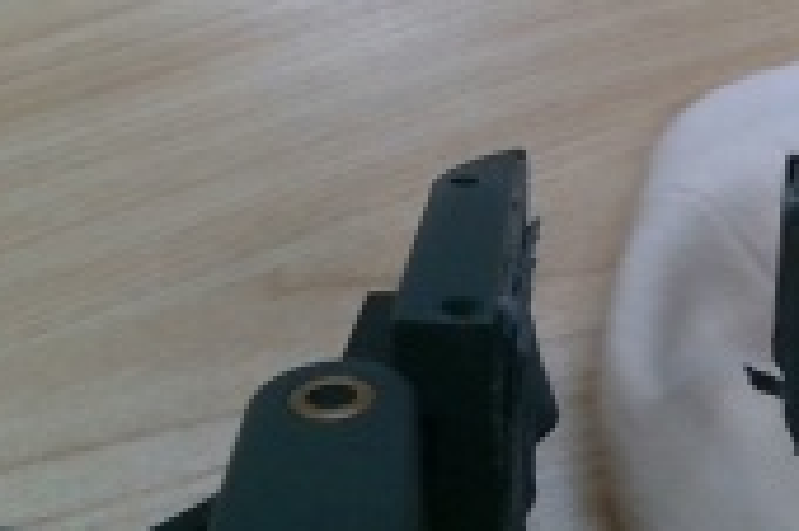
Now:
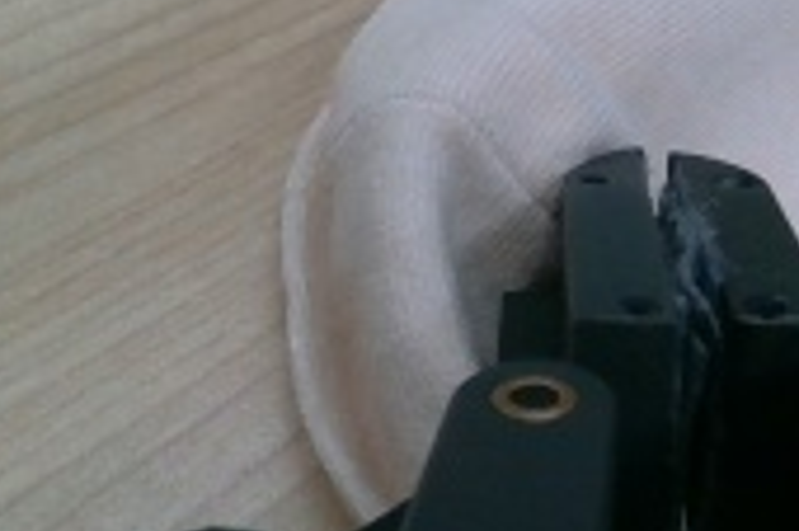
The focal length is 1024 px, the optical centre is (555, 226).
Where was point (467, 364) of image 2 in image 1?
moved
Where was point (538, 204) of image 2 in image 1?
moved
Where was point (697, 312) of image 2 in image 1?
on the gripper
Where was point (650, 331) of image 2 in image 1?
on the gripper
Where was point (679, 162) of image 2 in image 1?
on the gripper
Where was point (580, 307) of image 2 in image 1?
on the gripper
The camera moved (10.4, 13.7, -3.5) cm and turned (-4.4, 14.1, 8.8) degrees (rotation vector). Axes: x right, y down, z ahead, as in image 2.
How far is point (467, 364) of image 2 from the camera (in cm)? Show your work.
Match in image 1: it moved, so can't triangulate
Estimated depth ≈ 8.8 cm
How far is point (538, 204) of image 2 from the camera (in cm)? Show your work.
Match in image 1: it moved, so can't triangulate
Estimated depth ≈ 9.9 cm
